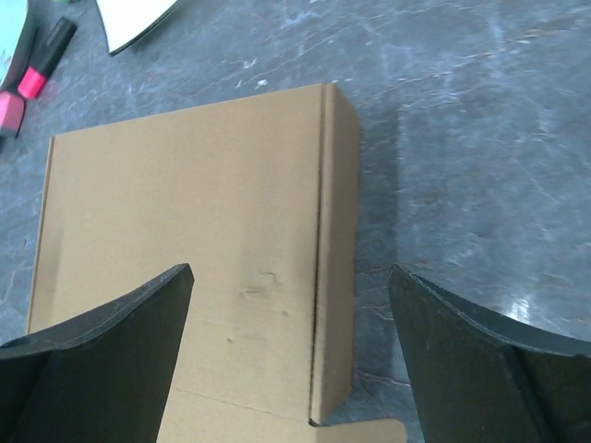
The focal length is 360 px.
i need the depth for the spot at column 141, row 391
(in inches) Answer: 4.0 in
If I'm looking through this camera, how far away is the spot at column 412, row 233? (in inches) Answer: 9.0 in
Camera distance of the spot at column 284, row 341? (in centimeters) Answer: 19.1 cm
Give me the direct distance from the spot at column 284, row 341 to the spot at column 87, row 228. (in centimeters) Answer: 18.4 cm
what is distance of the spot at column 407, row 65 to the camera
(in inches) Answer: 9.6 in
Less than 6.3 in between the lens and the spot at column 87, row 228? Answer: No
